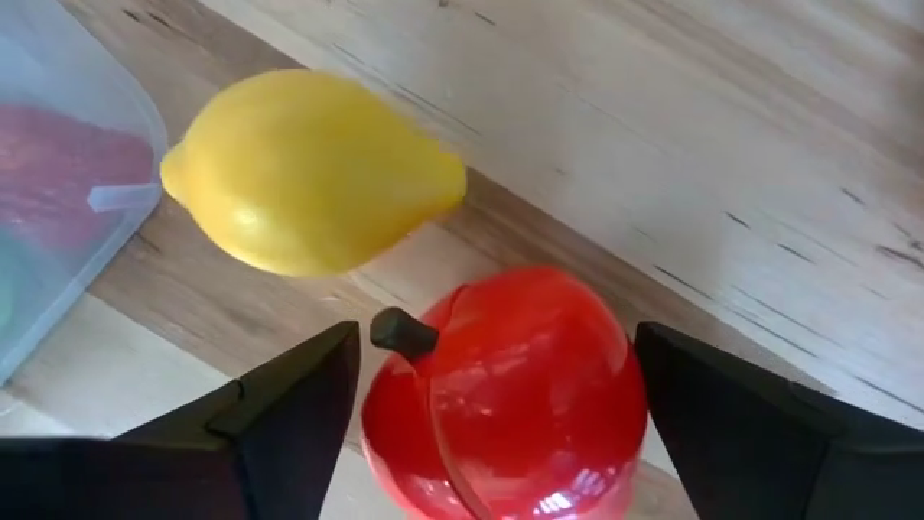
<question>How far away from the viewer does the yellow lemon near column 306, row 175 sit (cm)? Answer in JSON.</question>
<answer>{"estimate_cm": 8.5}</answer>
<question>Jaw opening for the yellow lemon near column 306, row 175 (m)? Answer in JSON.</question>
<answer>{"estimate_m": 0.044}</answer>
